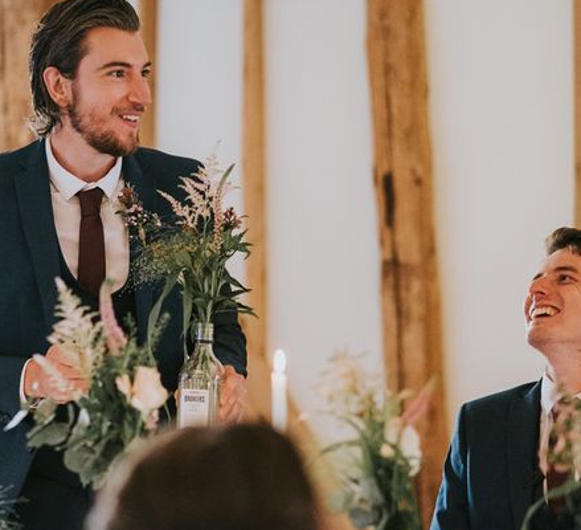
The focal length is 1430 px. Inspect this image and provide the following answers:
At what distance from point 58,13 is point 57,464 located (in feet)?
3.15

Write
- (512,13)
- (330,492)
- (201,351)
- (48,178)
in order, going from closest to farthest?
1. (330,492)
2. (201,351)
3. (48,178)
4. (512,13)

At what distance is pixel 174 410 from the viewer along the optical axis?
270 centimetres

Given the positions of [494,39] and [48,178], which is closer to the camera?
[48,178]

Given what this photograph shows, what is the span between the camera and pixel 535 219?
4788 mm

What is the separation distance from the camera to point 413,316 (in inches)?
191

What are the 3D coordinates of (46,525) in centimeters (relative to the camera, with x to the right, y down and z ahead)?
(-47, 51, 277)

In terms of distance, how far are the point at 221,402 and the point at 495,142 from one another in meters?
2.61

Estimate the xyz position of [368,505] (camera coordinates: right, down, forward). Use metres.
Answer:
(0.10, 0.29, 1.76)

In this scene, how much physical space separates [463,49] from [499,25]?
143mm

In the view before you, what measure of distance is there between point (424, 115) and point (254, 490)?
3.90m

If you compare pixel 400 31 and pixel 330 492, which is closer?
pixel 330 492

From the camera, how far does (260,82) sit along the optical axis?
5.11 m

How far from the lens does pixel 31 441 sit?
79.3 inches

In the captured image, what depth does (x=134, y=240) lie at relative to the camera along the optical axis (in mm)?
2881

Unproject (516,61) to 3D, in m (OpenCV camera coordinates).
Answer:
(0.75, -0.68, 4.79)

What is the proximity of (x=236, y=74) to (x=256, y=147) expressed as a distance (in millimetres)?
299

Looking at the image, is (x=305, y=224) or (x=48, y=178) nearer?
(x=48, y=178)

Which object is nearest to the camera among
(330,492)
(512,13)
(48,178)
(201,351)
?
(330,492)

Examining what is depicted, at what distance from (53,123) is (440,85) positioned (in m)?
2.14

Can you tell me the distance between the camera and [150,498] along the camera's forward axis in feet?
3.44

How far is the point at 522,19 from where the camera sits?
478cm

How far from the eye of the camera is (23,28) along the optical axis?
17.3 ft
